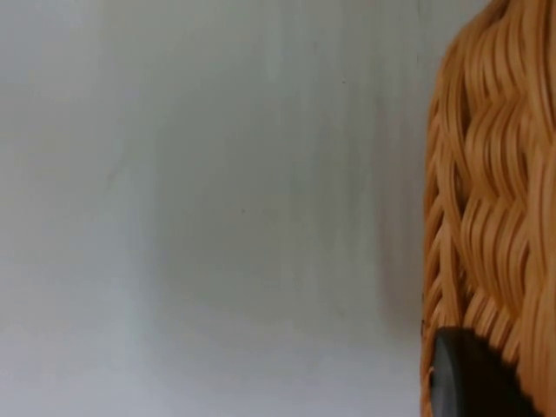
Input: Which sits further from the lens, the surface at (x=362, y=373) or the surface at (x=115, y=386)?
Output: surface at (x=362, y=373)
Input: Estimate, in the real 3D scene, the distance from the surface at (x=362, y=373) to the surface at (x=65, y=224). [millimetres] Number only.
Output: 125
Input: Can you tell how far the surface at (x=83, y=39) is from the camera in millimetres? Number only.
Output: 164
